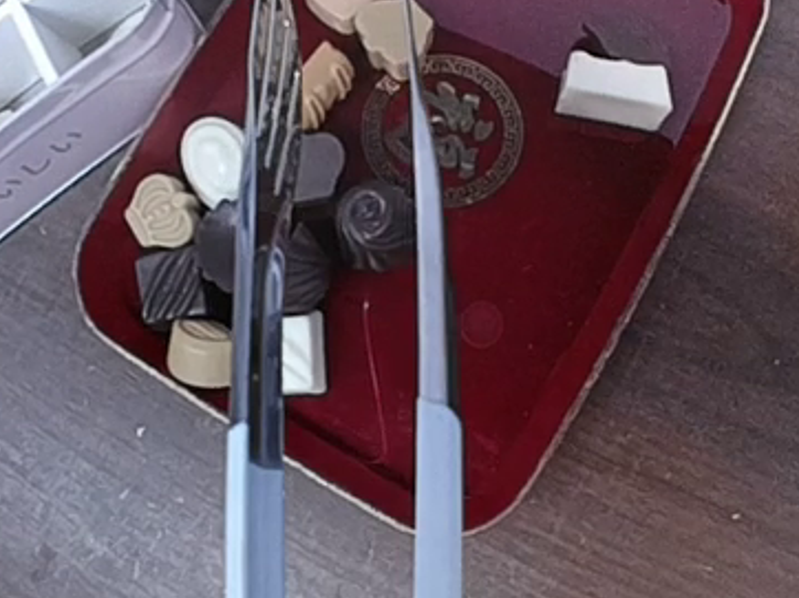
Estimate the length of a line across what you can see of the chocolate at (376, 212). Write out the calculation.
Physical size ≈ 2.8 cm
Edge pixels: (376, 182), (376, 270)
Size in pixels = 270 − 182 = 88 px
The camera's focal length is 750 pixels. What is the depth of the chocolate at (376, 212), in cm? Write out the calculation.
Distance = focal length × physical size / size in pixels = 750 × 2.8 / 88 = 23.9 cm
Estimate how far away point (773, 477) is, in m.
0.226
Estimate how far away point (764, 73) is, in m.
0.236
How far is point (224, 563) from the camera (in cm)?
24.9
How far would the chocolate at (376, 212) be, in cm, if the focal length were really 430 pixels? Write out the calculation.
Distance = focal length × physical size / size in pixels = 430 × 2.8 / 88 = 13.7 cm
